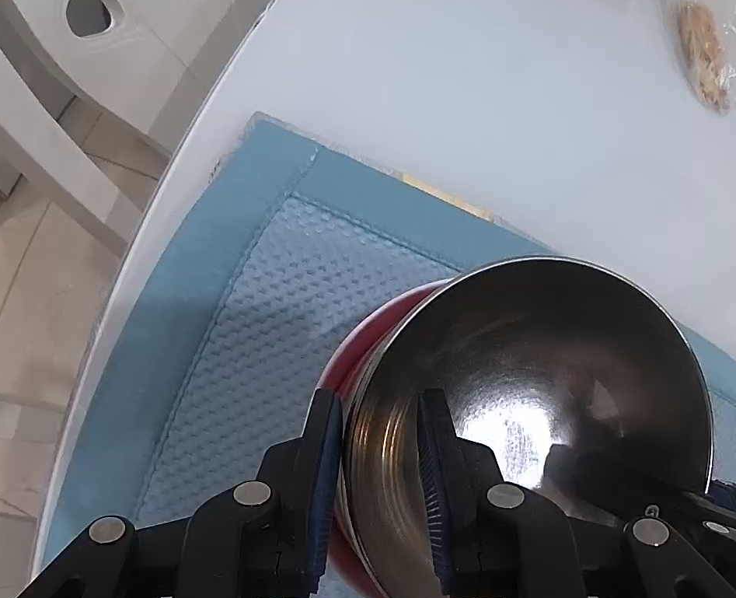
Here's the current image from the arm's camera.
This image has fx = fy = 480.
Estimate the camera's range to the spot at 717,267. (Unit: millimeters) 333 mm.
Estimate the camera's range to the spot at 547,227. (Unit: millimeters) 281 mm.
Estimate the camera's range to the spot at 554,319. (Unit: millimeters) 134 mm.
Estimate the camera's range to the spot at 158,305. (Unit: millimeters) 198 mm.
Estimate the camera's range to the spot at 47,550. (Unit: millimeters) 157 mm.
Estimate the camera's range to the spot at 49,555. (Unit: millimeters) 157 mm.
